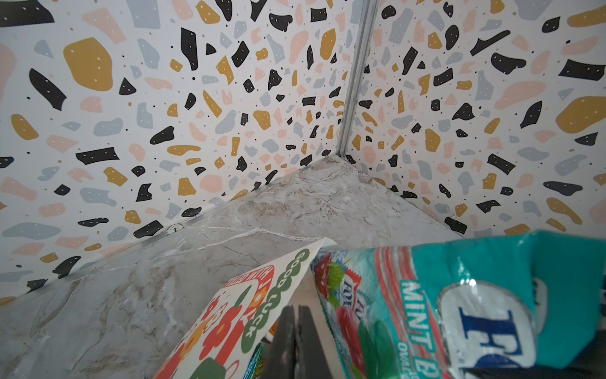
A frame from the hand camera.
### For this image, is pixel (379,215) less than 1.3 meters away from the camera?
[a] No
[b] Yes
[b]

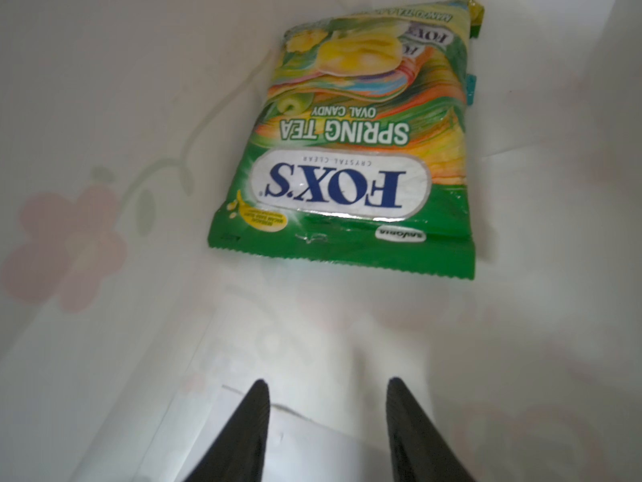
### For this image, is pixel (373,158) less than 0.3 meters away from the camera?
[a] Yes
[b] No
[a]

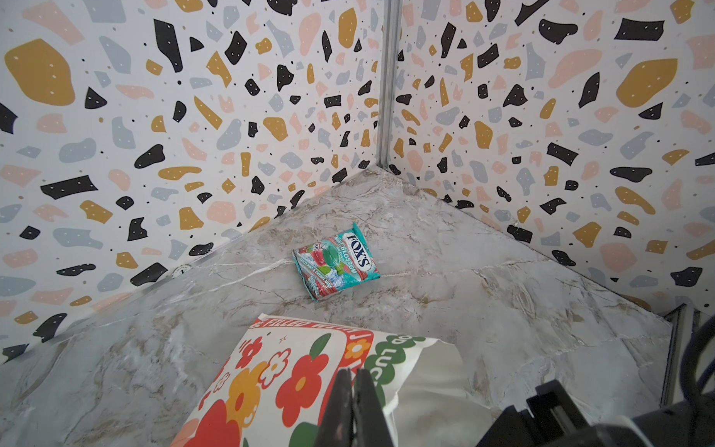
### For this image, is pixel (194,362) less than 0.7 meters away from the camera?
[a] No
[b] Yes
[b]

